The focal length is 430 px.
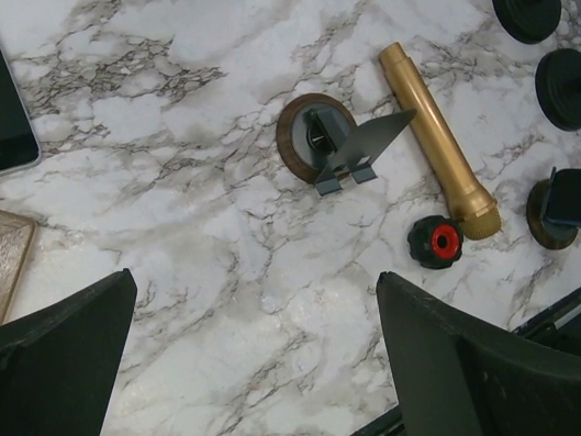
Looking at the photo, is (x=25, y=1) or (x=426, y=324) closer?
(x=426, y=324)

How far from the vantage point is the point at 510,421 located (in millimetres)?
68

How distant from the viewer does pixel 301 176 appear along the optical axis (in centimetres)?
42.9

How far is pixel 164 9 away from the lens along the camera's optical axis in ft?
1.294

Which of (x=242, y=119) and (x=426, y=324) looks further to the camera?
(x=242, y=119)

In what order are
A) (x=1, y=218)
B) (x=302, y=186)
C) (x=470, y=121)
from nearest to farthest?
(x=1, y=218), (x=302, y=186), (x=470, y=121)

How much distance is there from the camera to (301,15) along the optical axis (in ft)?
1.487

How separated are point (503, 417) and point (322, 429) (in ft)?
1.271

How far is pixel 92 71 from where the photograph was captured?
363 mm

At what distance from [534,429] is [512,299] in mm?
533

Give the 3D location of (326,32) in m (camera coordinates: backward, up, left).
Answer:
(-0.464, 0.198, -0.038)

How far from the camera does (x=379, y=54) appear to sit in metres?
0.476

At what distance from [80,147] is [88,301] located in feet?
0.927

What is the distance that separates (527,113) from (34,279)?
23.65 inches

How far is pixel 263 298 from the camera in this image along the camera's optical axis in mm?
405

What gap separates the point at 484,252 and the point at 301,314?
0.826 ft

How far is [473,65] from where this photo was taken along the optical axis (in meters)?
0.547

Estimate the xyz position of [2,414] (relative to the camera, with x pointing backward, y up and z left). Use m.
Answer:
(-0.075, -0.036, 0.053)

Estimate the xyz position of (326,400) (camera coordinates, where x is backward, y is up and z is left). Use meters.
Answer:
(-0.421, -0.180, -0.036)

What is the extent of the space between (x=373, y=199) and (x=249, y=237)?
0.146 meters

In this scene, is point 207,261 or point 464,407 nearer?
point 464,407

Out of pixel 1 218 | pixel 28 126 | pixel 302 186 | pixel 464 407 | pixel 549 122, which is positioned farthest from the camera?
pixel 549 122

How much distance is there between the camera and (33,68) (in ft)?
1.130
